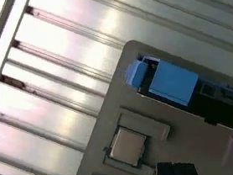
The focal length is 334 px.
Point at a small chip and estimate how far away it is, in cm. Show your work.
Position in the image: (128, 144)
Endpoints: (122, 162), (132, 131)
Size in pixels = sqrt((132 - 122)^2 + (162 - 131)^2) = 33 px
Physical size ≈ 3.2 cm
Distance = focal length * physical size / size in pixels = 334 * 3.2 / 33 = 32.4 cm
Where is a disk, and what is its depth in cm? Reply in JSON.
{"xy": [213, 96], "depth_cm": 21.1}
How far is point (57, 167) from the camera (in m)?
0.36
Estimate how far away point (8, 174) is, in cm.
35.7
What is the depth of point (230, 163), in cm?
33.8
